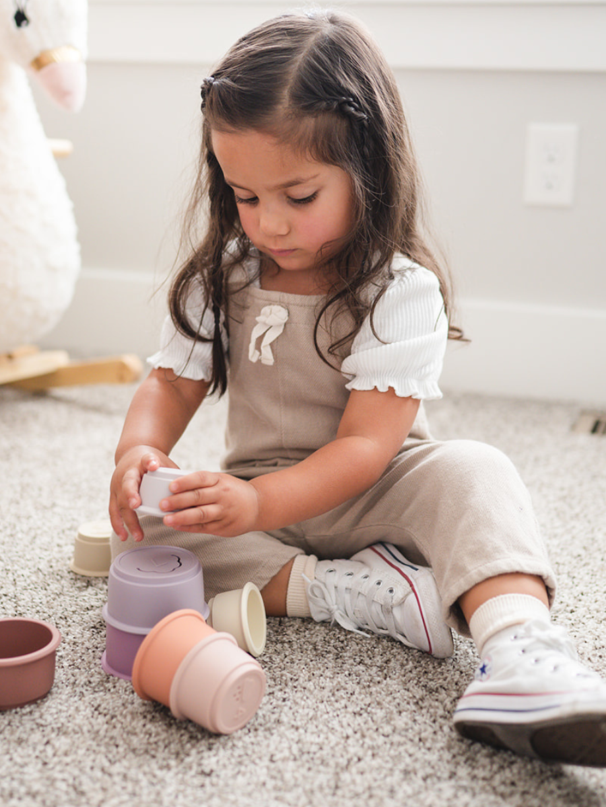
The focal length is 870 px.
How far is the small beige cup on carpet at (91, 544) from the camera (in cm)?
85.0
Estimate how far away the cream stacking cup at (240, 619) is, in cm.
71.6
